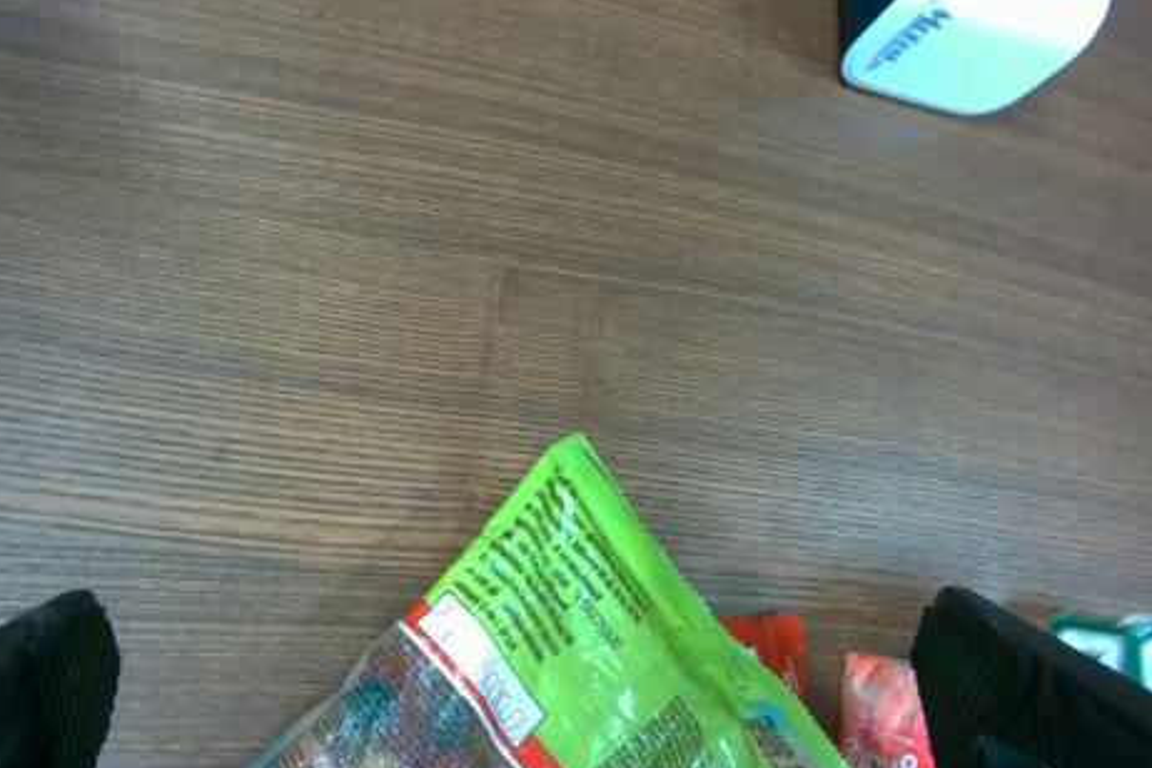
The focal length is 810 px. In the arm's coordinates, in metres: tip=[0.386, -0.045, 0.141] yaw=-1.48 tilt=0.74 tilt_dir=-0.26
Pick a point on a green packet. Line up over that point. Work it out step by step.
Green packet: pixel (559, 681)
Going straight down, the gripper lands at: (359, 578)
Offset right in the picture ≈ 0.055 m
Offset up in the picture ≈ -0.028 m
Picture right, in the arm's axes = (cos(yaw), sin(yaw)) = (cos(-1.48), sin(-1.48)) = (0.091, -0.996)
Picture up, in the arm's axes = (-sin(yaw), cos(yaw)) = (0.996, 0.091)
Move = offset right × picture right + offset up × picture up = 0.055 × (0.091, -0.996) + (-0.028) × (0.996, 0.091) = (-0.023, -0.057) m
New position = tip + move = (0.386, -0.045) + (-0.023, -0.057) = (0.363, -0.102) m
Distance to move = √((-0.023)² + (-0.057)²) = 0.061 m
Lined up already (within 0.02 m)? 0.061 ≥ 0.02, so no
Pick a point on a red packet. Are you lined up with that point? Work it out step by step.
Red packet: pixel (881, 724)
Going straight down, the gripper lands at: (359, 578)
Offset right in the picture ≈ 0.162 m
Offset up in the picture ≈ -0.045 m
Picture right, in the arm's axes = (cos(yaw), sin(yaw)) = (cos(-1.48), sin(-1.48)) = (0.091, -0.996)
Picture up, in the arm's axes = (-sin(yaw), cos(yaw)) = (0.996, 0.091)
Move = offset right × picture right + offset up × picture up = 0.162 × (0.091, -0.996) + (-0.045) × (0.996, 0.091) = (-0.030, -0.165) m
New position = tip + move = (0.386, -0.045) + (-0.030, -0.165) = (0.356, -0.210) m
Distance to move = √((-0.030)² + (-0.165)²) = 0.168 m
Lined up (within 0.02 m)? 0.168 ≥ 0.02, so no
